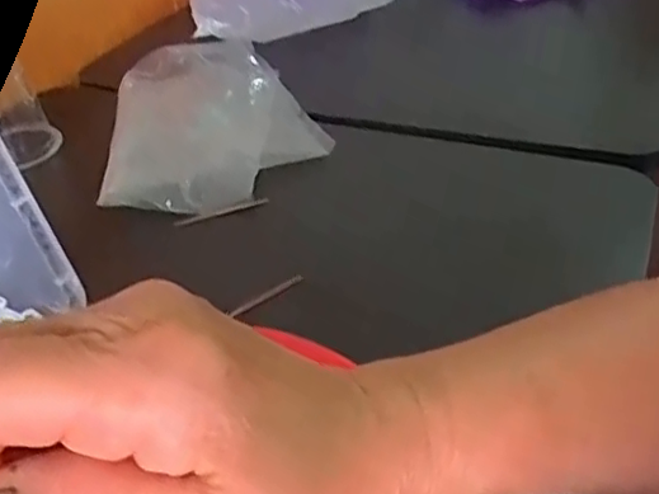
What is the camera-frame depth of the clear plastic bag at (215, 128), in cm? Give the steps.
Edge pixels: (109, 143), (334, 143)
Real size parallel to the image plane ≈ 16.3 cm
Size in pixels = 334 - 109 = 225 px
Focal length ≈ 740 px
Distance = focal length * real size / size in pixels = 740 * 16.3 / 225 = 53.6 cm
